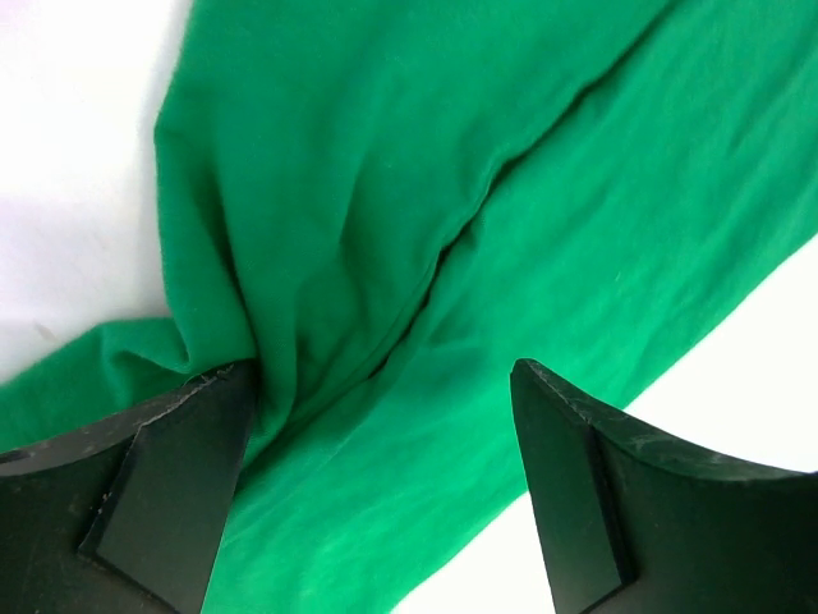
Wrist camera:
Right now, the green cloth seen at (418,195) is 0.051 meters from the gripper tips.
